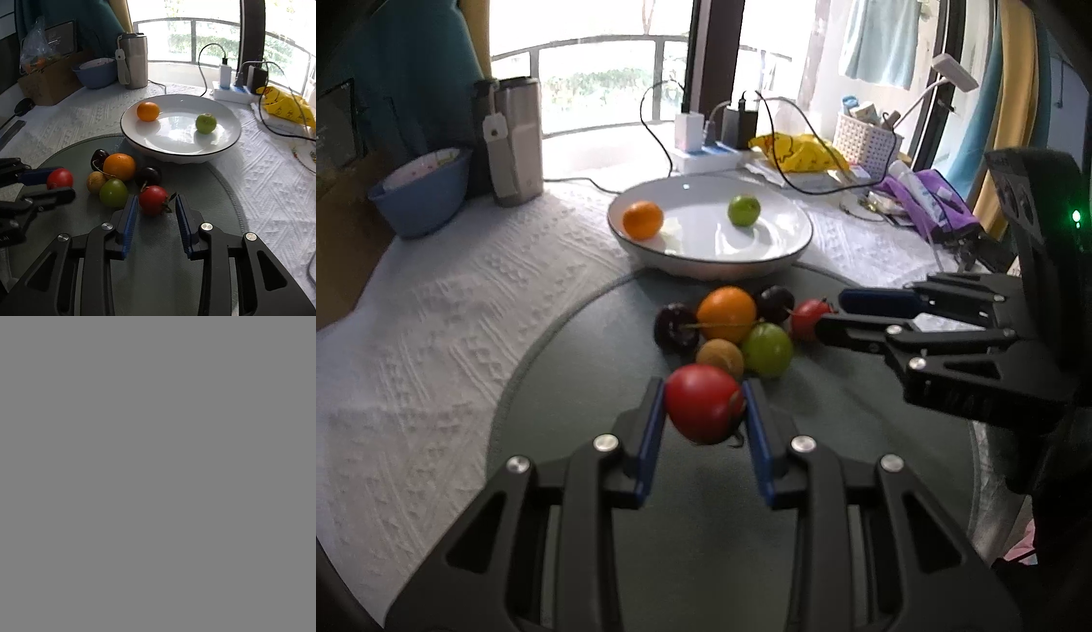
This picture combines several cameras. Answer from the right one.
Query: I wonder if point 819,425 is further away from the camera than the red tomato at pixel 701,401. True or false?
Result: true
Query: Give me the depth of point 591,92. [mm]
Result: about 1263 millimeters
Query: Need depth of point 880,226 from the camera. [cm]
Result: about 32.8 centimeters
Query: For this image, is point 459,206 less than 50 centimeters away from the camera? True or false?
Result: true
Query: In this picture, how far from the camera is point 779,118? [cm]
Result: about 170.6 centimeters
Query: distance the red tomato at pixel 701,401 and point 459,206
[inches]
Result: about 15.5 inches
